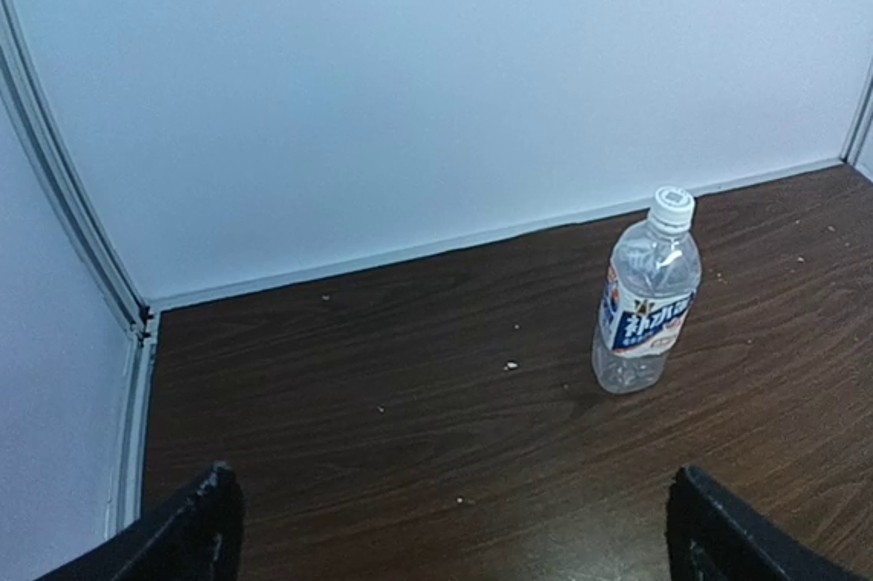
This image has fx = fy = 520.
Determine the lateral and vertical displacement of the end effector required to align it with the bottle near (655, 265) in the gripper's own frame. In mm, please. 141 mm right; 73 mm down
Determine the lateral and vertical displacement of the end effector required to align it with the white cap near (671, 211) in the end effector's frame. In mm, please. 146 mm right; 33 mm down
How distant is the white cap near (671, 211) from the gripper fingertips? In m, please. 0.28 m
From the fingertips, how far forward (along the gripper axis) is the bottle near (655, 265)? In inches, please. 10 in
